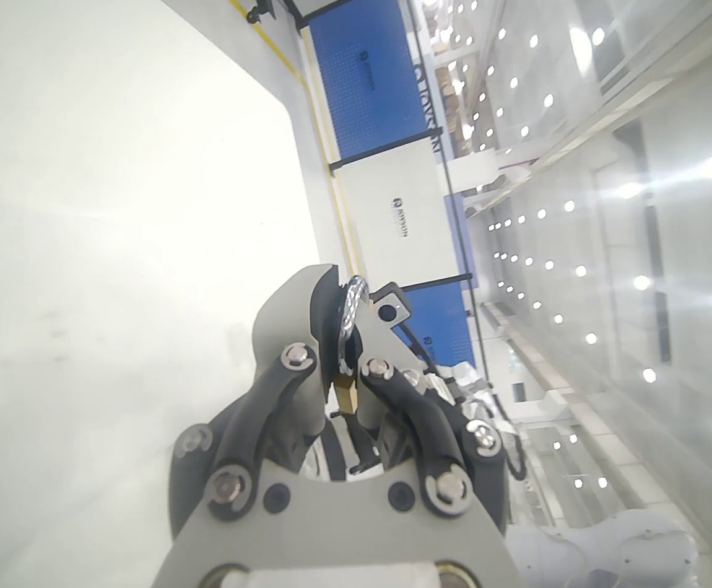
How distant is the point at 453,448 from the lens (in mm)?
69

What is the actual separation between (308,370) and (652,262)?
198.01 inches

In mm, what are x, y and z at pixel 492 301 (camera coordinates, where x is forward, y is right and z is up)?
(6546, 3006, -164)

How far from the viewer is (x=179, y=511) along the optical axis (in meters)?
0.061

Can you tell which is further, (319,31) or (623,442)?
(623,442)

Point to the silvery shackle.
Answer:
[349,305]

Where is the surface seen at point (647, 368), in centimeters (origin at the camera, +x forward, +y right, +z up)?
(381.5, 393.2, -100.2)

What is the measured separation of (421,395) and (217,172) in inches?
15.92

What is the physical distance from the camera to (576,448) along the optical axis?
16.082 ft

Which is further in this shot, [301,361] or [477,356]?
[477,356]

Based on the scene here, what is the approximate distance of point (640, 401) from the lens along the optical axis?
4.020 meters

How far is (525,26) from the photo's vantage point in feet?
13.665

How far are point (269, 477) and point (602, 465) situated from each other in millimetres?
6293

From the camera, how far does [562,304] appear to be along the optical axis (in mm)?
5347

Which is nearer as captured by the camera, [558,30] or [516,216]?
[558,30]

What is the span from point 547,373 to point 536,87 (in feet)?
16.060

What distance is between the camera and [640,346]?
3881mm

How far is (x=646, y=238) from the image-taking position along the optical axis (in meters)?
3.513
